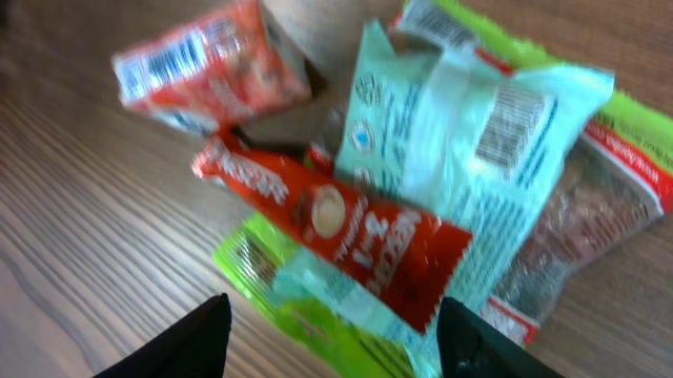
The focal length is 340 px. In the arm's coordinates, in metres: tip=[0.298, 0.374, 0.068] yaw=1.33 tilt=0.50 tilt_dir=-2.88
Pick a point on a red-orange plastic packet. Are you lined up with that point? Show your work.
Red-orange plastic packet: pixel (389, 243)
Where the gripper would land: (351, 289)
Offset right in the image ~ 0.013 m
Offset up in the image ~ 0.017 m
Image right, in the arm's axes = (cos(yaw), sin(yaw)) = (cos(1.33), sin(1.33)) = (0.238, 0.971)
Image up, in the arm's axes = (-sin(yaw), cos(yaw)) = (-0.971, 0.238)
Move = offset right * image right + offset up * image up = 0.013 * (0.238, 0.971) + 0.017 * (-0.971, 0.238) = (-0.013, 0.017) m
Goal = tip + move = (0.298, 0.374) + (-0.013, 0.017) = (0.285, 0.391) m
Distance to move = sqrt((-0.013)**2 + 0.017**2) = 0.021 m
Lined up (within 0.02 m)? 0.021 >= 0.02, so no
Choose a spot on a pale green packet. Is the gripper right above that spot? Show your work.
Pale green packet: pixel (253, 253)
Where the gripper would land: (351, 289)
Offset right in the image ~ -0.057 m
Offset up in the image ~ 0.002 m
Image right, in the arm's axes = (cos(yaw), sin(yaw)) = (cos(1.33), sin(1.33)) = (0.238, 0.971)
Image up, in the arm's axes = (-sin(yaw), cos(yaw)) = (-0.971, 0.238)
Move = offset right * image right + offset up * image up = -0.057 * (0.238, 0.971) + 0.002 * (-0.971, 0.238) = (-0.016, -0.055) m
Goal = tip + move = (0.298, 0.374) + (-0.016, -0.055) = (0.282, 0.319) m
Distance to move = sqrt((-0.016)**2 + (-0.055)**2) = 0.057 m
Lined up (within 0.02 m)? 0.057 >= 0.02, so no
